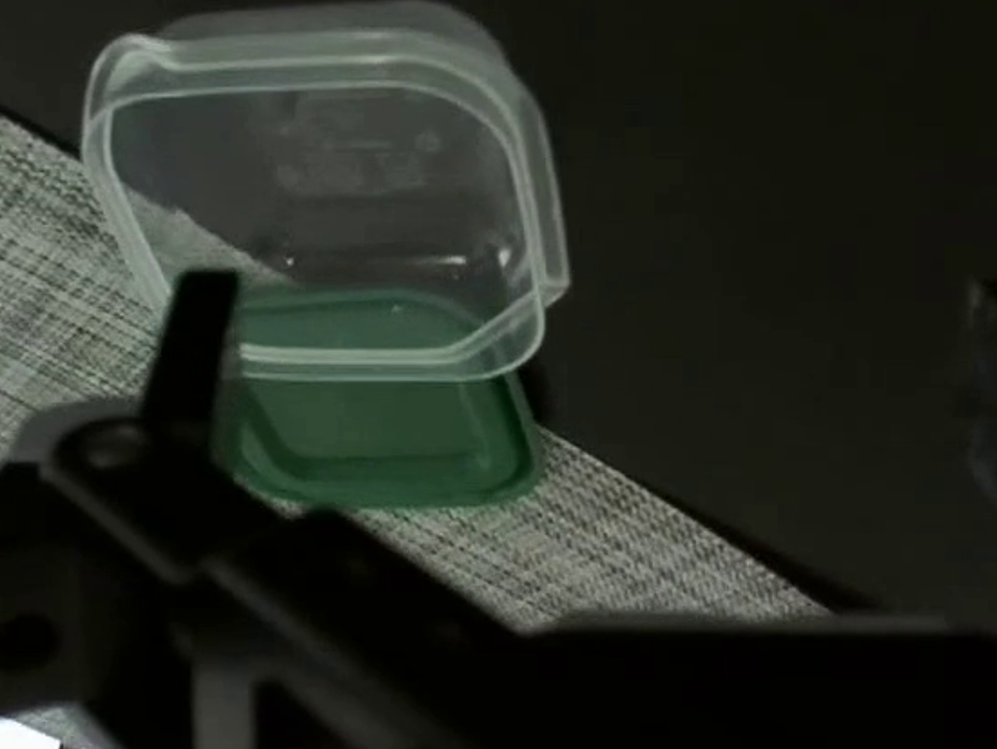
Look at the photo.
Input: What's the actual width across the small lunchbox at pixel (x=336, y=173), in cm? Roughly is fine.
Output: Best guess: 11 cm.
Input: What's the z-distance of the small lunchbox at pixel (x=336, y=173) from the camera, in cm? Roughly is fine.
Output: The depth is 29 cm.
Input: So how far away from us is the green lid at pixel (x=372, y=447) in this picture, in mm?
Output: The camera is 366 mm from the green lid at pixel (x=372, y=447).
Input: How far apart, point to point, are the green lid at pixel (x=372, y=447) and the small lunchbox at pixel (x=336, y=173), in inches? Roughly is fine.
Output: Close to 4 in.
